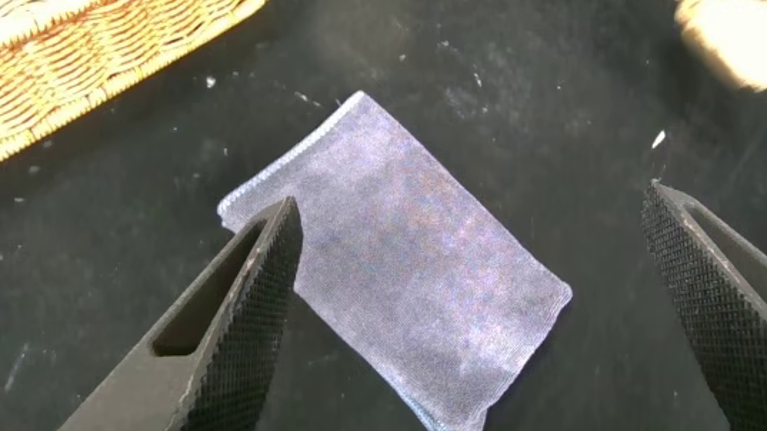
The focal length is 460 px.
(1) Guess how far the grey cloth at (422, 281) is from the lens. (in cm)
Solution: 25.4 centimeters
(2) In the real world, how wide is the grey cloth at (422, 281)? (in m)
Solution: 0.113 meters
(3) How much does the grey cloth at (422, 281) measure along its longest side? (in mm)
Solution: 179 millimeters
